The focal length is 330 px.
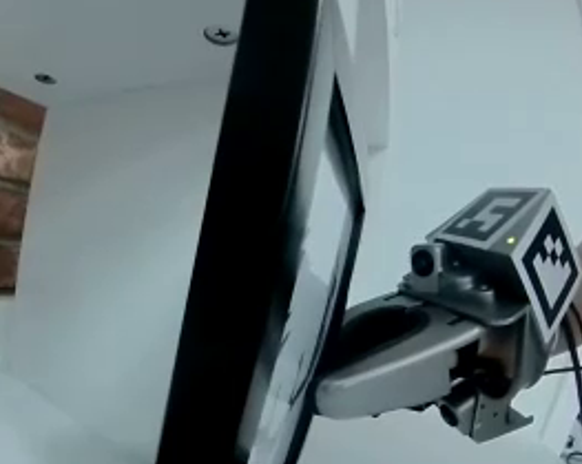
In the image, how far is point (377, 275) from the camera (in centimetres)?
83.5

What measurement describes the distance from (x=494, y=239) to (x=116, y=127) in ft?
0.79

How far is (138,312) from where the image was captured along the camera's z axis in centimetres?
17.9

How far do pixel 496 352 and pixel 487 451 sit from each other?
2.337 ft

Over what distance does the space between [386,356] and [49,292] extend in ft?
0.74

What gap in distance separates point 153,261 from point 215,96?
101 mm

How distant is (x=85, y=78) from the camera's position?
0.606 feet

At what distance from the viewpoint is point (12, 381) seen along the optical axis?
187 mm

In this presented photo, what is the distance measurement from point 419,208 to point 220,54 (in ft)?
2.53

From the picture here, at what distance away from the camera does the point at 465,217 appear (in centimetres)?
23.6

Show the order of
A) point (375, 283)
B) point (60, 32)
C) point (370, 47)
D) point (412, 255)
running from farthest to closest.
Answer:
point (375, 283) → point (370, 47) → point (412, 255) → point (60, 32)

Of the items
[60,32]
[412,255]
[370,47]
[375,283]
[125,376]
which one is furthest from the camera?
[375,283]

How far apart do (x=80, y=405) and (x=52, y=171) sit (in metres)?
0.18

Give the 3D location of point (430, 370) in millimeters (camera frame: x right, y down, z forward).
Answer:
(75, 68, 166)

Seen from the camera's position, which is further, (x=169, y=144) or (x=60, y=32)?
(x=169, y=144)

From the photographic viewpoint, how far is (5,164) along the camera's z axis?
26.0 centimetres

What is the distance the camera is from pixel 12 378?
0.19 meters

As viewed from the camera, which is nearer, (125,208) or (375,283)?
(125,208)

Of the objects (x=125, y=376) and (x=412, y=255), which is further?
(x=412, y=255)

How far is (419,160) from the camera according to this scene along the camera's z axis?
0.87m

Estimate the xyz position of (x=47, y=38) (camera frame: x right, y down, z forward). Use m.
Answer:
(-0.119, -0.112, 0.142)

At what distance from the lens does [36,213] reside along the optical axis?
0.21 meters

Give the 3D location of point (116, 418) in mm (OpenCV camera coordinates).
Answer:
(-108, 120, 171)
